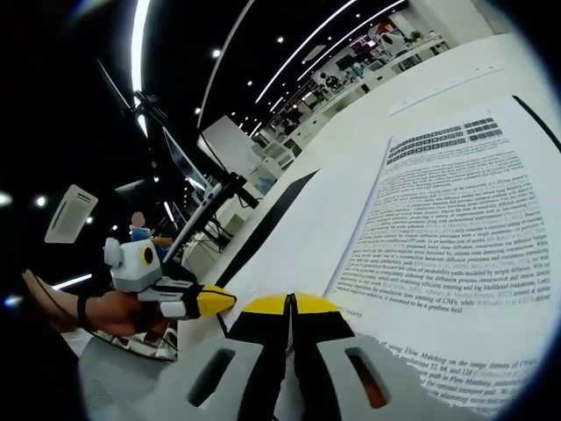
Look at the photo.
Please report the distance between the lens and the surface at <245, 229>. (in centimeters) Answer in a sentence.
From the viewpoint of this photo, the surface at <245, 229> is 49.0 centimeters away.
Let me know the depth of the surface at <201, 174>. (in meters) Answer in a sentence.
From where the picture was taken, the surface at <201, 174> is about 0.438 meters away.
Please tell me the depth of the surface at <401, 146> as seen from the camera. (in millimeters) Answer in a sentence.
In camera coordinates, the surface at <401, 146> has a depth of 173 millimeters.
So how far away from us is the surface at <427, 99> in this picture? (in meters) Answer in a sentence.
The surface at <427, 99> appears at a camera distance of 0.208 meters.
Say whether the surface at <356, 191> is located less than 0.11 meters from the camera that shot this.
no
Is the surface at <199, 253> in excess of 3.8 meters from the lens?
no
